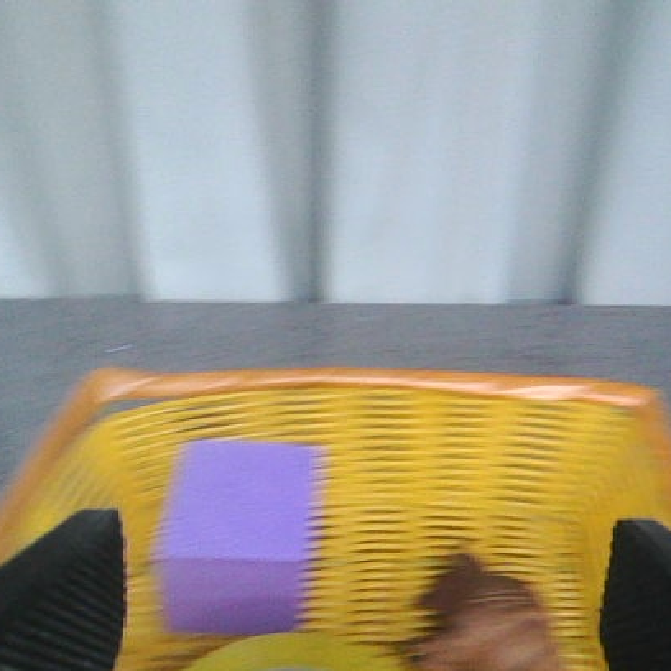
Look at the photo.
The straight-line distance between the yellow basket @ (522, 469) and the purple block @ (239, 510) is 0.15 m.
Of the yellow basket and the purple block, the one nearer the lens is the purple block.
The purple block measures 0.06 m across.
